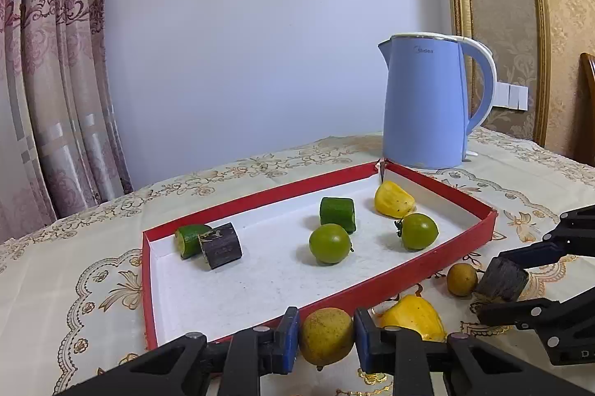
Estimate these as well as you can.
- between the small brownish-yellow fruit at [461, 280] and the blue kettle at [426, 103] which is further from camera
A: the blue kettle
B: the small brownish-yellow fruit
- A: the blue kettle
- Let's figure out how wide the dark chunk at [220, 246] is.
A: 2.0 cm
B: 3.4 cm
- B: 3.4 cm
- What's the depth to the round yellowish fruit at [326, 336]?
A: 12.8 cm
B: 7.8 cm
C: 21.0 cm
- A: 12.8 cm
